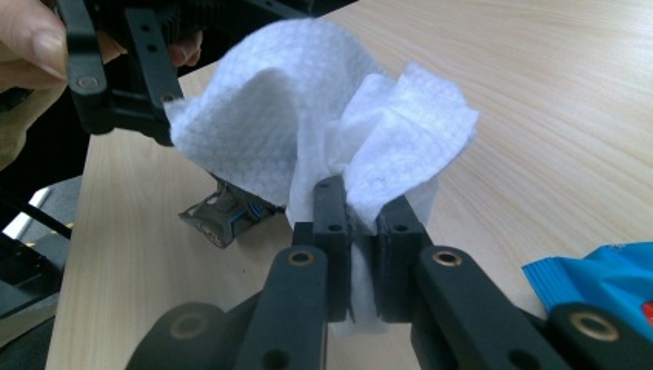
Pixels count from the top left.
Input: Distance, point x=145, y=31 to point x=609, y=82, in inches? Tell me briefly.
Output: The distance separating point x=145, y=31 and point x=609, y=82 is roughly 12.2 in.
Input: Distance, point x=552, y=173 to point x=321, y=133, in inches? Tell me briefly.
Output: The distance separating point x=552, y=173 and point x=321, y=133 is roughly 7.1 in.
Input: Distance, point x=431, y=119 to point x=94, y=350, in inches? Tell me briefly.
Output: The distance separating point x=431, y=119 and point x=94, y=350 is roughly 9.1 in.
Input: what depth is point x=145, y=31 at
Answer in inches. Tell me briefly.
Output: Point x=145, y=31 is at a depth of 4.7 in.
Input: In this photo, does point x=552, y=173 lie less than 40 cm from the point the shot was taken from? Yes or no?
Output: Yes
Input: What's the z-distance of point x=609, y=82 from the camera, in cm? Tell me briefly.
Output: Point x=609, y=82 lies at roughly 25.2 cm from the camera.
